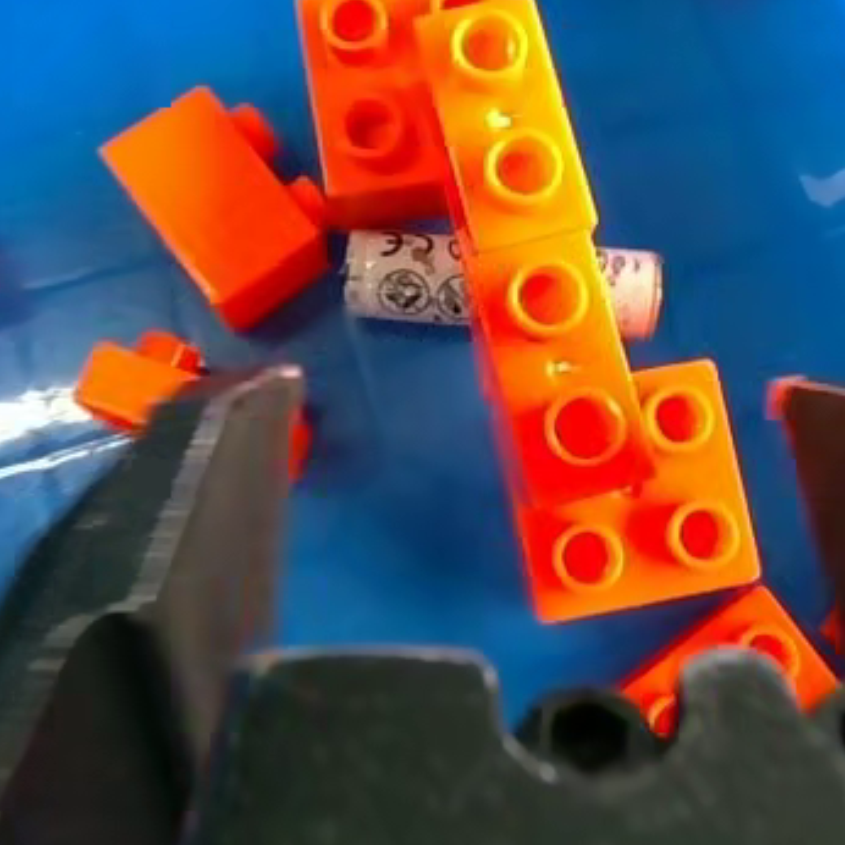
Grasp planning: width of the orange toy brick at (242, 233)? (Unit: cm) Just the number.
1.8
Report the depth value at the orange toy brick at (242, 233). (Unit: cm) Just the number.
13.6
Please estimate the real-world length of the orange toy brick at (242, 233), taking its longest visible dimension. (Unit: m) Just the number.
0.033
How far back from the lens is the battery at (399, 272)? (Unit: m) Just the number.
0.139
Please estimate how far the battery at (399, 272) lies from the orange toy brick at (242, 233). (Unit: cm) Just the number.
2.3
